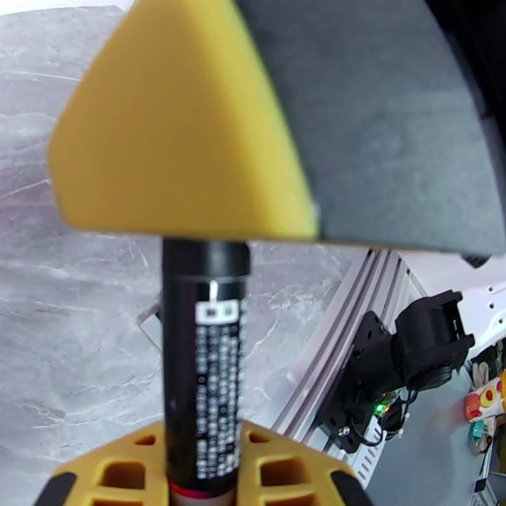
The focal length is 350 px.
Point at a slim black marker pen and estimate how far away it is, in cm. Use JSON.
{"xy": [205, 365], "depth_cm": 5.5}
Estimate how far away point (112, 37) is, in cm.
3.5
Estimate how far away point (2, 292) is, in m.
0.234
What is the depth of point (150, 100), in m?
0.034
